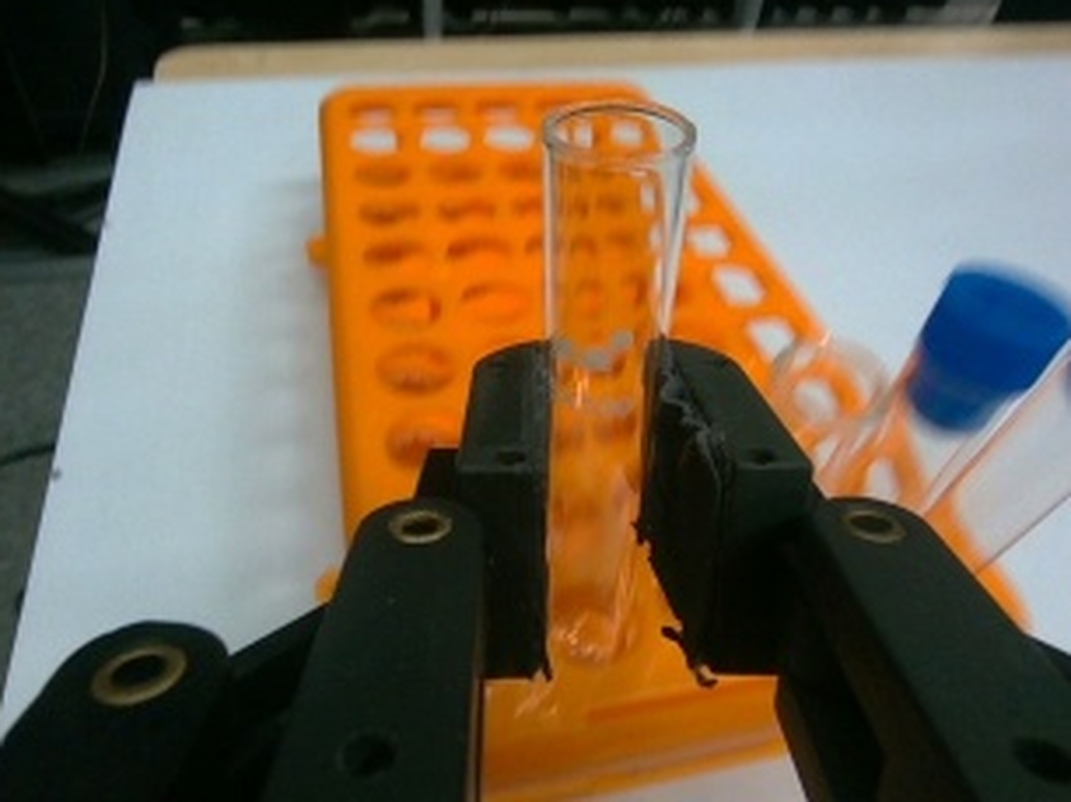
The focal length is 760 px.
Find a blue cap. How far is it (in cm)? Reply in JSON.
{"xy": [995, 334], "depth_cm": 9.4}
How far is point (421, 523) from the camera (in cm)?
7.2
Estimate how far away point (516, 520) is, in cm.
7.7
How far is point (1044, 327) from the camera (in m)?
0.095
